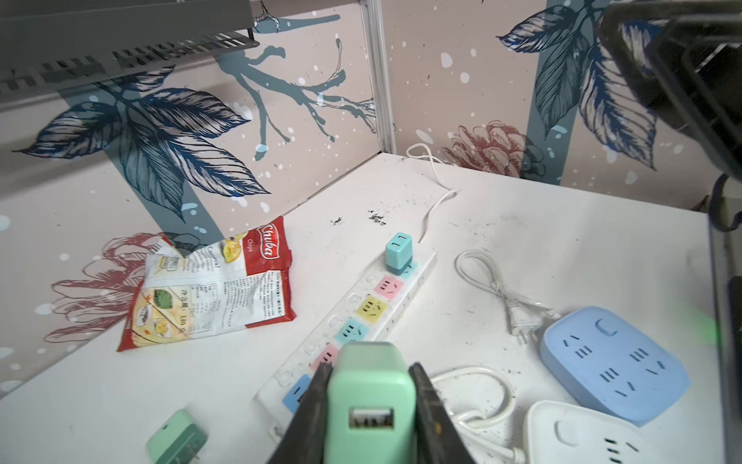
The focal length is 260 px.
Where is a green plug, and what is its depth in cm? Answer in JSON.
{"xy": [369, 387], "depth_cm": 7.3}
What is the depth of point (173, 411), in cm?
32.7
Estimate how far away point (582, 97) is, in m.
0.499
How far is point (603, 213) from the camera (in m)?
0.471
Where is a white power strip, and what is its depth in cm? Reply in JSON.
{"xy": [570, 434], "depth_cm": 22.4}
